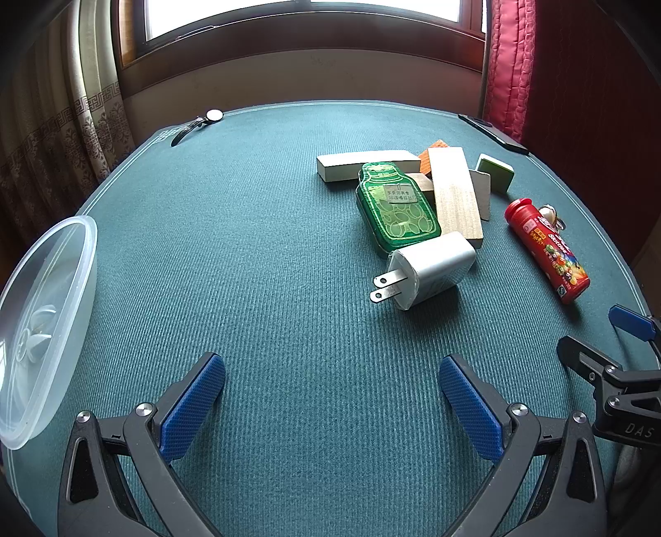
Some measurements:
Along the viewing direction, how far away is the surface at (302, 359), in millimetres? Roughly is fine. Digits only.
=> 116
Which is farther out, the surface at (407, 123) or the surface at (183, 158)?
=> surface at (407, 123)
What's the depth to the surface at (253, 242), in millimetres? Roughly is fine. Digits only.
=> 163
